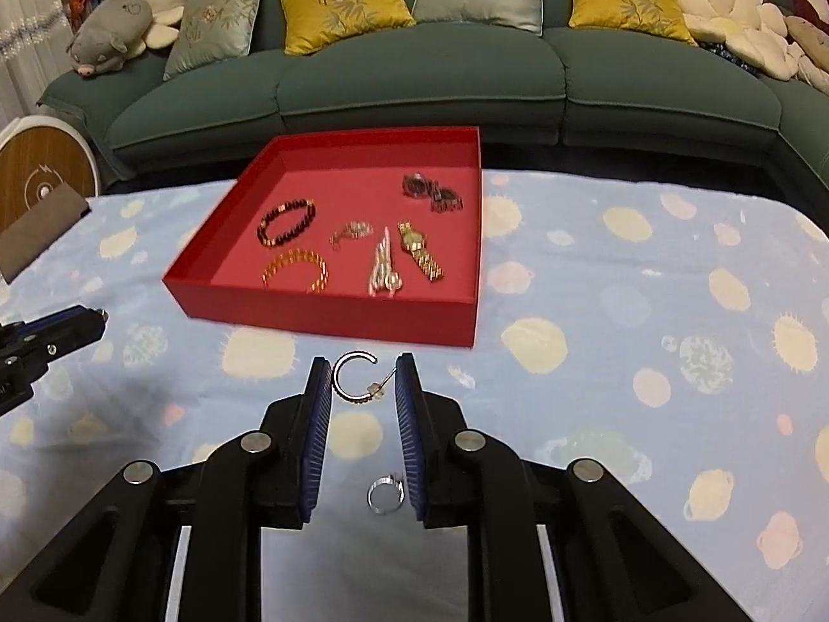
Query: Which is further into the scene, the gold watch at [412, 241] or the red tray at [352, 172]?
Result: The red tray.
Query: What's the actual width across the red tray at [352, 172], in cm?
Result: 24.9 centimetres.
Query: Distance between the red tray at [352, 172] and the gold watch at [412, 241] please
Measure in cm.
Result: 15.3 centimetres.
